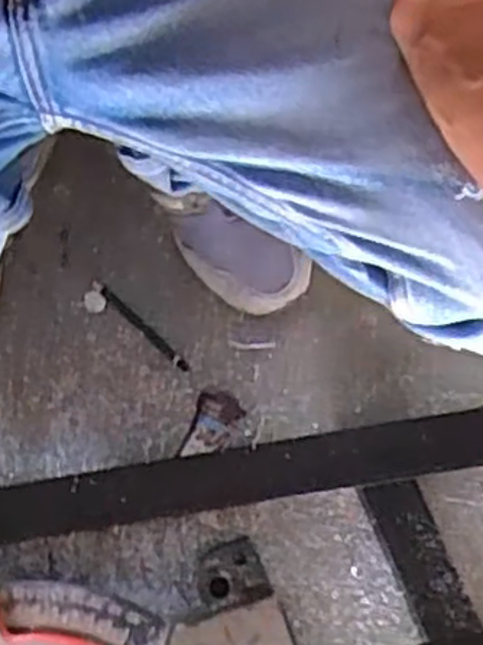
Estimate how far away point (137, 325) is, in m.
0.741
